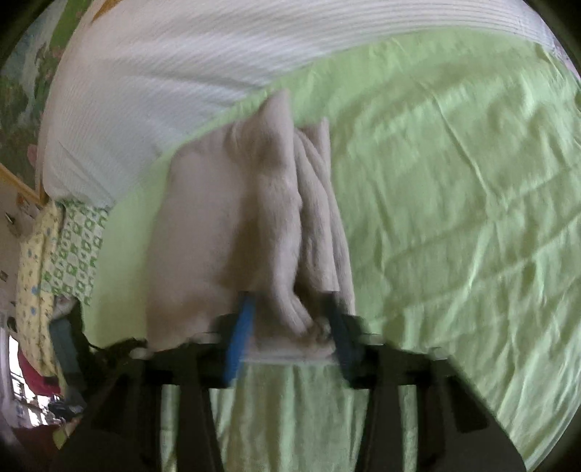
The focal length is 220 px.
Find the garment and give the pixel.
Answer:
[254,217]

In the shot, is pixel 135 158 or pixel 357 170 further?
pixel 135 158

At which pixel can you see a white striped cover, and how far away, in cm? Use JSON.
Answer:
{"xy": [163, 73], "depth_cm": 23.5}

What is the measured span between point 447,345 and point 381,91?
25.7cm

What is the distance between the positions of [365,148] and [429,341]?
0.168m

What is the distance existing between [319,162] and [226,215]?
100mm

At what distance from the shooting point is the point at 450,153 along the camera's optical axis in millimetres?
140

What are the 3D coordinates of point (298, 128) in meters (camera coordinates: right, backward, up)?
(0.010, -0.230, 0.126)

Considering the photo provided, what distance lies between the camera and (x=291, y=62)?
25.1 cm

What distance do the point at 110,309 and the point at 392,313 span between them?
49.3 centimetres

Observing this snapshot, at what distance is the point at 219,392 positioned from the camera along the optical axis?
19.4cm

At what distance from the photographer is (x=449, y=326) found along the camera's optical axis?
105 mm

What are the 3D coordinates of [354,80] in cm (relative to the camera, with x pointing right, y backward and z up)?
(8.1, -22.2, 20.3)

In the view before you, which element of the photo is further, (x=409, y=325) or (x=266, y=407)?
(x=266, y=407)

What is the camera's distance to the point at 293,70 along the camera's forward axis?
0.260 m

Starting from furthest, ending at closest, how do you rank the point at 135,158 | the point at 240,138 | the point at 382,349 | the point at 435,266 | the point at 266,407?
the point at 135,158 → the point at 240,138 → the point at 266,407 → the point at 435,266 → the point at 382,349

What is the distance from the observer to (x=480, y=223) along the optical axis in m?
0.111

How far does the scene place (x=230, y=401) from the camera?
0.182m

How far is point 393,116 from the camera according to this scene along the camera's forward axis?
0.183 meters
